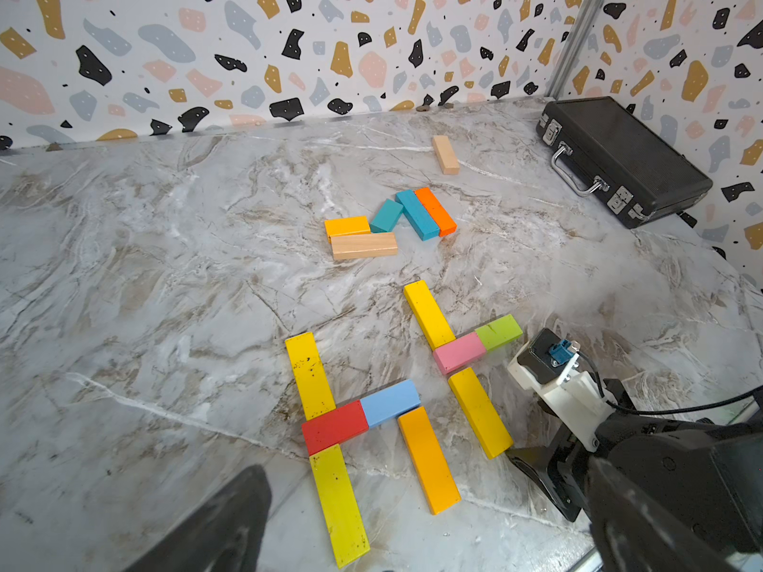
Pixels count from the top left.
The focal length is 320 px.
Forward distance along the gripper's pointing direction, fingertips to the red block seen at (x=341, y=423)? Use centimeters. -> That'd be 17.1 centimeters.
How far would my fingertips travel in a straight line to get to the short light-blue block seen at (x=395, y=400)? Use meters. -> 0.254 meters.
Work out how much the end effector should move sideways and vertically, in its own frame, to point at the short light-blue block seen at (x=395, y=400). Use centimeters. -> Move 3.3 centimeters left and 15.8 centimeters down.
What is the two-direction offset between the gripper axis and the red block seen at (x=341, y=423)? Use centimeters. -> Move 8.4 centimeters left and 16.2 centimeters down.
